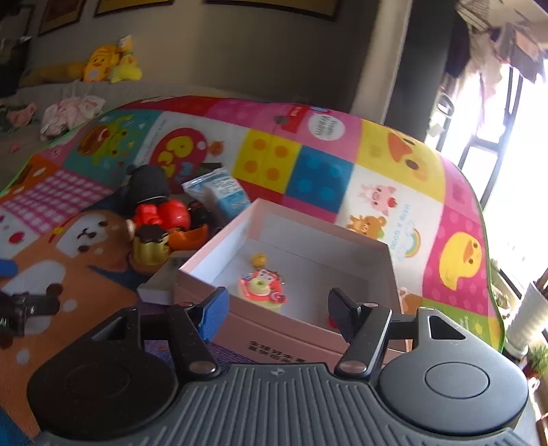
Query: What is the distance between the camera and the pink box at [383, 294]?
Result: I'd estimate 27.5 cm.
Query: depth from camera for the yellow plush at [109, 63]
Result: 100.3 cm or so.
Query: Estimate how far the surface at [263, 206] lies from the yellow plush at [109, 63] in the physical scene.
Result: They're about 149.9 cm apart.
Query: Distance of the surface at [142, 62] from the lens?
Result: Looks like 107.8 cm.
